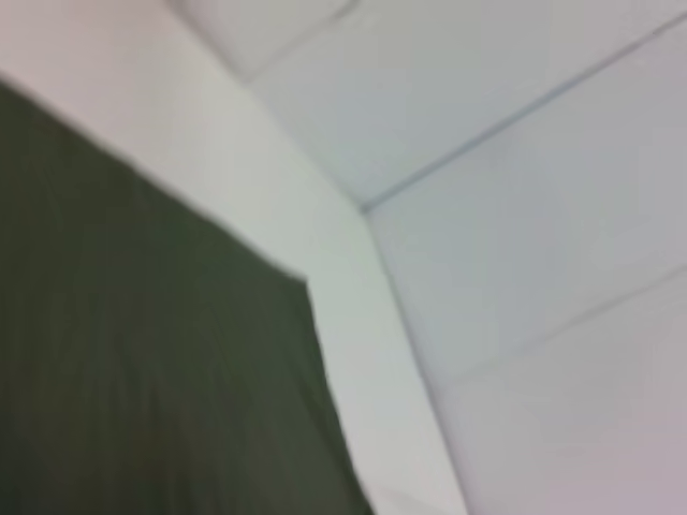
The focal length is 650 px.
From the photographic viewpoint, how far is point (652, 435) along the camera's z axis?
31.75 inches

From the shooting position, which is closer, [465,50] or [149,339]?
[149,339]

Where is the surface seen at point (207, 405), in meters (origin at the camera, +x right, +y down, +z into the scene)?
(-0.091, 0.102, 0.465)

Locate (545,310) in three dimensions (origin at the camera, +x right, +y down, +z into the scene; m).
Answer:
(0.295, 0.070, 0.926)

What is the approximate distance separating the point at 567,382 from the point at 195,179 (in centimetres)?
56.2

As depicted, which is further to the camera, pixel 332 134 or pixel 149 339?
pixel 332 134

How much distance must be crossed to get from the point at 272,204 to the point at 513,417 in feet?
1.442

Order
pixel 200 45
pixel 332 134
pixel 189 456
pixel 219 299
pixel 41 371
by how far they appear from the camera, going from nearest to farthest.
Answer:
pixel 41 371 < pixel 189 456 < pixel 219 299 < pixel 200 45 < pixel 332 134

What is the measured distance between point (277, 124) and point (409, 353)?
15.39 inches

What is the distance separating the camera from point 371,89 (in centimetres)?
94.1

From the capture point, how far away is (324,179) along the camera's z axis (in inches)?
40.49

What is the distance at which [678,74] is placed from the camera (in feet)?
3.141

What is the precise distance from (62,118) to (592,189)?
74.3 cm

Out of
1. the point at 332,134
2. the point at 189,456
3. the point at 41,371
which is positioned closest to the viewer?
the point at 41,371

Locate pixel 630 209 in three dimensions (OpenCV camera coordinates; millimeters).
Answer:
(411, -72, 921)

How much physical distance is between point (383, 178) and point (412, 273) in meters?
0.169

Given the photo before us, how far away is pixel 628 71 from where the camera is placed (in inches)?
39.26

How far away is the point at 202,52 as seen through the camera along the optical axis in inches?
31.91

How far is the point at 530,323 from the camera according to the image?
0.929 m

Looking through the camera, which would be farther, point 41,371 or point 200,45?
point 200,45

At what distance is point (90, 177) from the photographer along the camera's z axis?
1.564 ft

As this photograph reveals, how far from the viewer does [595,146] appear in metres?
0.979

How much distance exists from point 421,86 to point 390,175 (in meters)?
0.176
